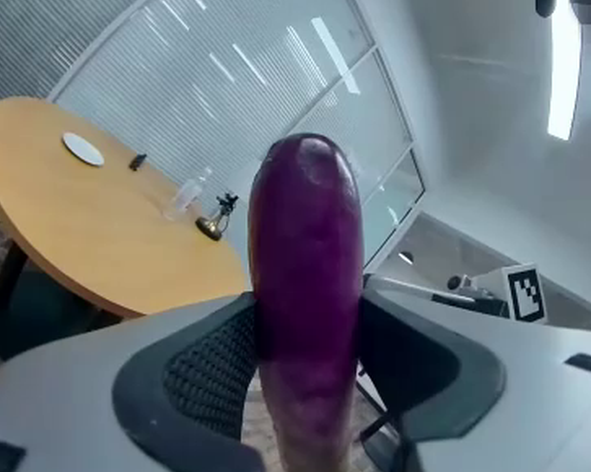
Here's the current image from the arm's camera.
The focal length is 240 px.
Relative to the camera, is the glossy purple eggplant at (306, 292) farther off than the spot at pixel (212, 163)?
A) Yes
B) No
B)
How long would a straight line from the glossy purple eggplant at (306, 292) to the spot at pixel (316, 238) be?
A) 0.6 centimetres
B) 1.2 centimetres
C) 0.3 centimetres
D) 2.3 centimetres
D)
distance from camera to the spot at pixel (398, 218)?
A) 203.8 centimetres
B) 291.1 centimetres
B)
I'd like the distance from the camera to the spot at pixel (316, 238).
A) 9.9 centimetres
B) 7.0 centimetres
A)
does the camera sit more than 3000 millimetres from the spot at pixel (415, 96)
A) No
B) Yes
A)
